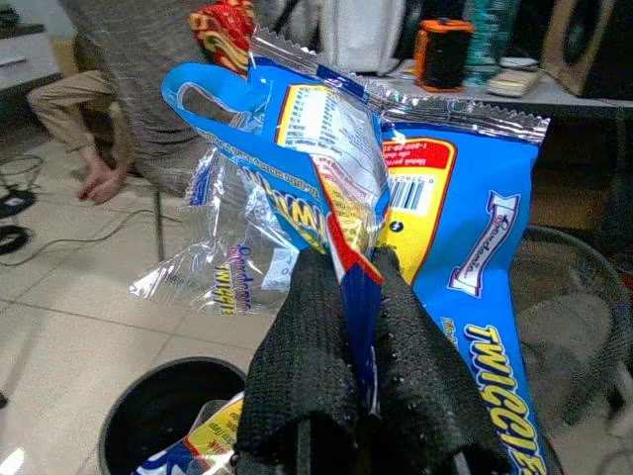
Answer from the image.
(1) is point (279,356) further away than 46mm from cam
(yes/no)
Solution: yes
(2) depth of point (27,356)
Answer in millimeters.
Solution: 1086
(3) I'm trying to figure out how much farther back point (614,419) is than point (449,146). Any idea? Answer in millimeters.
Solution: 829
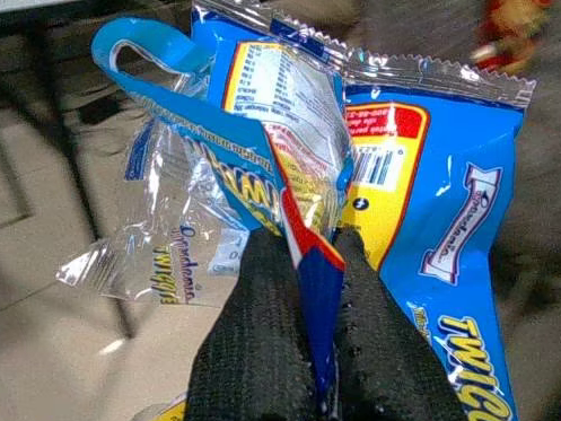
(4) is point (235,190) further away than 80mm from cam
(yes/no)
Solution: yes
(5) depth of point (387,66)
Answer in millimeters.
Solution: 135
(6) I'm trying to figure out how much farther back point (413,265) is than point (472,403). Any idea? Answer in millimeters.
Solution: 23
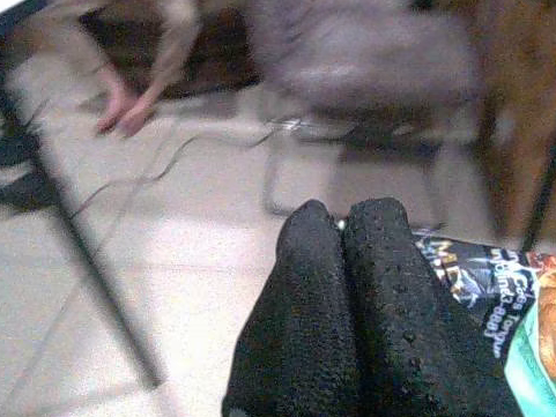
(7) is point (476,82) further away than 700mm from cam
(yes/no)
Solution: yes
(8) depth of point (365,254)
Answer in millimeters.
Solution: 77
